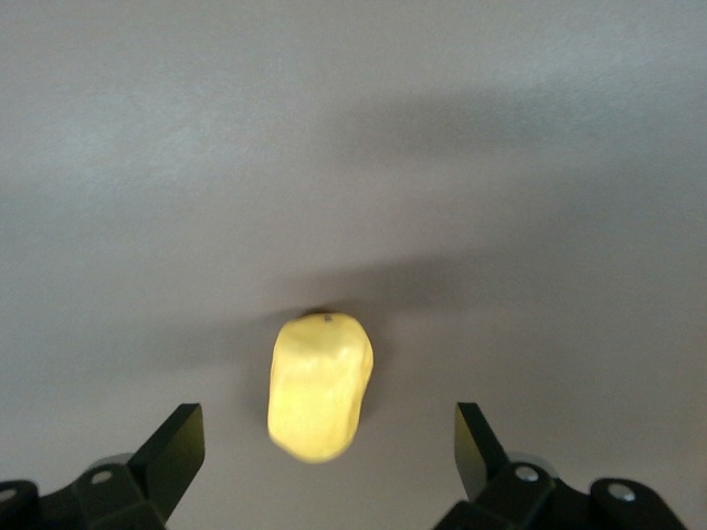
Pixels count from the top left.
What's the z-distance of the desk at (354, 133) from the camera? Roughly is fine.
~23 cm
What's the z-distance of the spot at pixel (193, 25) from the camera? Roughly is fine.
~21 cm
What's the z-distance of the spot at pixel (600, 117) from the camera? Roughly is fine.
~23 cm
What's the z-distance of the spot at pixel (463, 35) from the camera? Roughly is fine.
~21 cm
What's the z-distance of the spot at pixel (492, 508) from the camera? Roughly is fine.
~9 cm
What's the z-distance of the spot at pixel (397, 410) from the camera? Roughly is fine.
~28 cm
